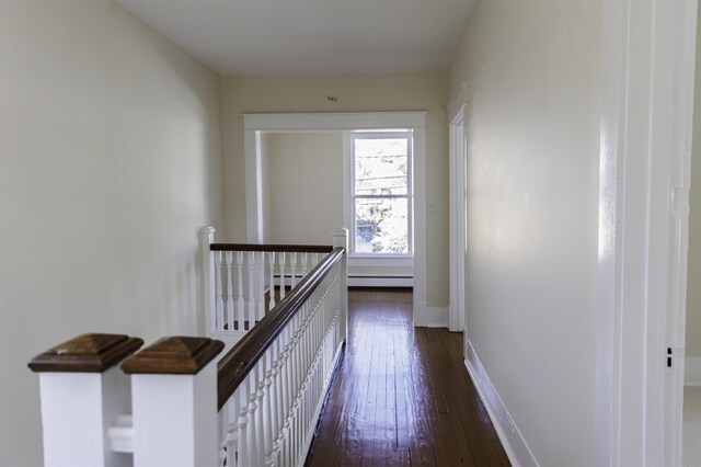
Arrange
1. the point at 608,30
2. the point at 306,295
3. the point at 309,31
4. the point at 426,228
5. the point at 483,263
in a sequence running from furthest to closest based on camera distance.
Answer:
the point at 426,228 > the point at 309,31 > the point at 483,263 > the point at 306,295 > the point at 608,30

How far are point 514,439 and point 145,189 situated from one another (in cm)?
279

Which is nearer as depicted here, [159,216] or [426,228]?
[159,216]

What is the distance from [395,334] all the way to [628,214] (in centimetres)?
346

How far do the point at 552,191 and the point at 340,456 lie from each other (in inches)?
63.6

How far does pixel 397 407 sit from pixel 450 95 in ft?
9.70

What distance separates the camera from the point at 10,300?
212cm

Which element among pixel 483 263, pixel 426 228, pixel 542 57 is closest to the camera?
pixel 542 57

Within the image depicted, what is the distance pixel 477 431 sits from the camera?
258cm

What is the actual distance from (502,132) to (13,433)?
2.73m

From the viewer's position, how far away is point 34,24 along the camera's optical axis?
2.28 m

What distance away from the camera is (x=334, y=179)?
696 centimetres

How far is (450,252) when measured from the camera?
460 centimetres

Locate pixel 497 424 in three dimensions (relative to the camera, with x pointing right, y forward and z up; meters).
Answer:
(0.81, 2.57, -1.04)

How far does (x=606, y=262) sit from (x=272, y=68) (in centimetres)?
390

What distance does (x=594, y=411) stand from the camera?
1.37 meters

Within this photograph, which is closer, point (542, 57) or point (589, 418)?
point (589, 418)

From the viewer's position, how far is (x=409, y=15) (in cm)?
322

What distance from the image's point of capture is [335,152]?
6.93 metres

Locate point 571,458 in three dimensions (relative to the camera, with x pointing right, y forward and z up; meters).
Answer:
(0.74, 1.57, -0.75)

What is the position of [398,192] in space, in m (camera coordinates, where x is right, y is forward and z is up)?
(0.70, 6.93, 0.61)

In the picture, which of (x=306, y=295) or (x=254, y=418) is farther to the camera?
(x=306, y=295)

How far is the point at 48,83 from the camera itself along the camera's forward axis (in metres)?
2.38
